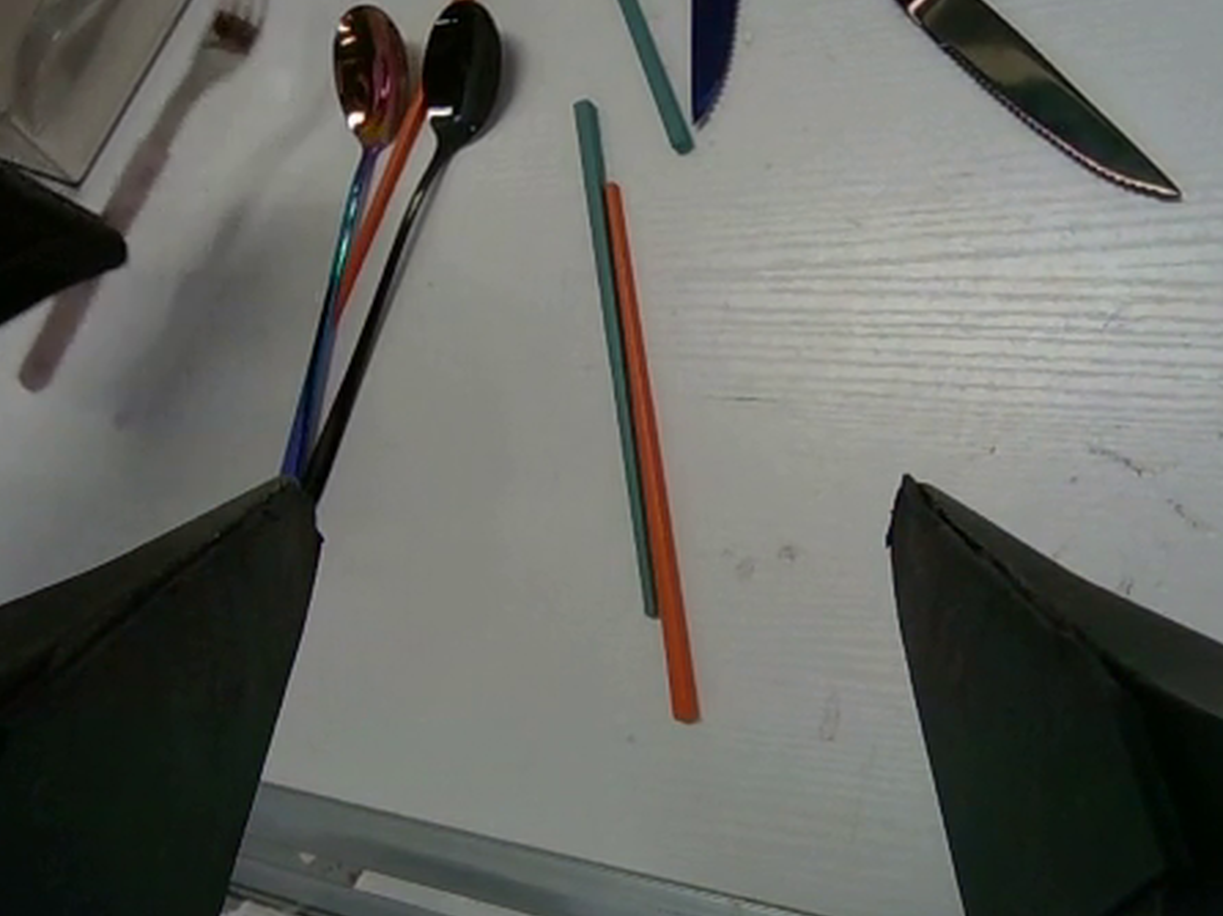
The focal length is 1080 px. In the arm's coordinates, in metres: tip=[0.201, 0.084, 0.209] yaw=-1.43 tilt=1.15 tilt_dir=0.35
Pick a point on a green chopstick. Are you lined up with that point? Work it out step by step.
Green chopstick: pixel (675, 122)
Spot straight below the gripper: (900, 566)
Offset right in the image ≈ -0.071 m
Offset up in the image ≈ 0.155 m
Image right, in the arm's axes = (cos(yaw), sin(yaw)) = (cos(-1.43), sin(-1.43)) = (0.140, -0.990)
Image up, in the arm's axes = (-sin(yaw), cos(yaw)) = (0.990, 0.140)
Move = offset right × image right + offset up × image up = -0.071 × (0.140, -0.990) + 0.155 × (0.990, 0.140) = (0.144, 0.092) m
New position = tip + move = (0.201, 0.084) + (0.144, 0.092) = (0.345, 0.176) m
Distance to move = √(0.144² + 0.092²) = 0.171 m
Lined up (within 0.02 m)? 0.171 ≥ 0.02, so no
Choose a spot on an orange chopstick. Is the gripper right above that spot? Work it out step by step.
Orange chopstick: pixel (681, 670)
Spot straight below the gripper: (900, 566)
Offset right in the image ≈ -0.072 m
Offset up in the image ≈ -0.032 m
Image right, in the arm's axes = (cos(yaw), sin(yaw)) = (cos(-1.43), sin(-1.43)) = (0.140, -0.990)
Image up, in the arm's axes = (-sin(yaw), cos(yaw)) = (0.990, 0.140)
Move = offset right × image right + offset up × image up = -0.072 × (0.140, -0.990) + (-0.032) × (0.990, 0.140) = (-0.042, 0.067) m
New position = tip + move = (0.201, 0.084) + (-0.042, 0.067) = (0.159, 0.151) m
Distance to move = √((-0.042)² + 0.067²) = 0.079 m
Lined up (within 0.02 m)? 0.079 ≥ 0.02, so no
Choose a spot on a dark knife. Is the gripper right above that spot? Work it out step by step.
Dark knife: pixel (961, 23)
Spot straight below the gripper: (900, 566)
Offset right in the image ≈ 0.029 m
Offset up in the image ≈ 0.170 m
Image right, in the arm's axes = (cos(yaw), sin(yaw)) = (cos(-1.43), sin(-1.43)) = (0.140, -0.990)
Image up, in the arm's axes = (-sin(yaw), cos(yaw)) = (0.990, 0.140)
Move = offset right × image right + offset up × image up = 0.029 × (0.140, -0.990) + 0.170 × (0.990, 0.140) = (0.172, -0.005) m
New position = tip + move = (0.201, 0.084) + (0.172, -0.005) = (0.373, 0.079) m
Distance to move = √(0.172² + (-0.005)²) = 0.172 m
Lined up (within 0.02 m)? 0.172 ≥ 0.02, so no
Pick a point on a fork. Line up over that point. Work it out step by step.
Fork: pixel (237, 26)
Spot straight below the gripper: (900, 566)
Offset right in the image ≈ -0.288 m
Offset up in the image ≈ 0.247 m
Image right, in the arm's axes = (cos(yaw), sin(yaw)) = (cos(-1.43), sin(-1.43)) = (0.140, -0.990)
Image up, in the arm's axes = (-sin(yaw), cos(yaw)) = (0.990, 0.140)
Move = offset right × image right + offset up × image up = -0.288 × (0.140, -0.990) + 0.247 × (0.990, 0.140) = (0.204, 0.320) m
New position = tip + move = (0.201, 0.084) + (0.204, 0.320) = (0.405, 0.404) m
Distance to move = √(0.204² + 0.320²) = 0.379 m
Already lined up (within 0.02 m)? 0.379 ≥ 0.02, so no
